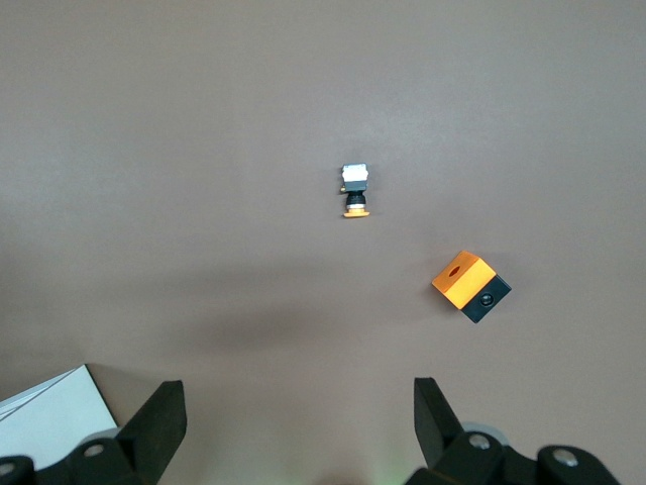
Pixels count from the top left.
Camera-to-button at 353,191 range?
[1] 46 in [2] 23 in
=> [2] 23 in
Give me the range from the camera to the point at 599,250.
[1] 12 in [2] 6 in [3] 24 in [4] 3 in
=> [3] 24 in
Taking depth into account, what's the distance between the point at 58,356 and the cube at 470,285?
[1] 26 in [2] 15 in [3] 47 in [4] 85 in
=> [1] 26 in
Give the depth of the cube at 470,285 relative to the camera.
[1] 21 in [2] 13 in
=> [1] 21 in
If you stretched a string from the button at 353,191 straight to the point at 589,67, how long would it be?
[1] 15 in [2] 7 in
=> [1] 15 in
